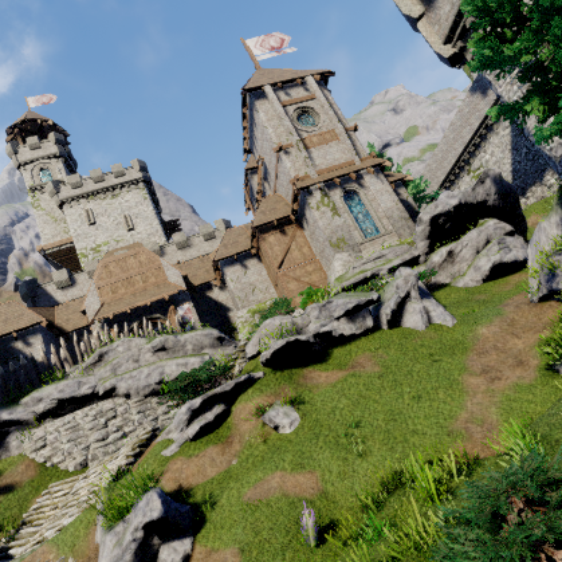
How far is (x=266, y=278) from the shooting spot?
32067 mm

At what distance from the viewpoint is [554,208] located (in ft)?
47.4

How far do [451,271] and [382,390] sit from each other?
35.2ft

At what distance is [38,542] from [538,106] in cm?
1797

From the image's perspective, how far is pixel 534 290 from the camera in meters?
15.1

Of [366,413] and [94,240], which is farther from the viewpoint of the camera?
[94,240]

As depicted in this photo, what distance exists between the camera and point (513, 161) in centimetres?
3063

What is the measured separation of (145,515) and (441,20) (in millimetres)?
18128

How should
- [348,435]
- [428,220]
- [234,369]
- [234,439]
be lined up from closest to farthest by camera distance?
1. [348,435]
2. [234,439]
3. [234,369]
4. [428,220]

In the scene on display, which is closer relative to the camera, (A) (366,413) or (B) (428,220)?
(A) (366,413)

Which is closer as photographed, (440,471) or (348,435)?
(440,471)

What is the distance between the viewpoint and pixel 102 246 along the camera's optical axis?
179ft

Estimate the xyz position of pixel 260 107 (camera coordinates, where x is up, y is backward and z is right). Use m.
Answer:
(12.43, -30.96, -1.29)

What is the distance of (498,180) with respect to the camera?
22318mm

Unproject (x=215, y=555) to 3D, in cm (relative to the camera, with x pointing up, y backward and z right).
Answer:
(-591, -962, -135)

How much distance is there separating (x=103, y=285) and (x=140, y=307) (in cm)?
292

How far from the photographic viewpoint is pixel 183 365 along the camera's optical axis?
20.7 m

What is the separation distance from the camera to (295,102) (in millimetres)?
30927

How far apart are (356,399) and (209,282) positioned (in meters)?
23.4

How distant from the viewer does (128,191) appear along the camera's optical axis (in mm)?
57762

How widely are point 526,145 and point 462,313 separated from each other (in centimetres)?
1961

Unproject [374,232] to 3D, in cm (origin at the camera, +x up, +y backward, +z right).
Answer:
(319, -2757, 625)

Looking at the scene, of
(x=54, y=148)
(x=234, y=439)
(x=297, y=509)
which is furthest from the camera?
(x=54, y=148)
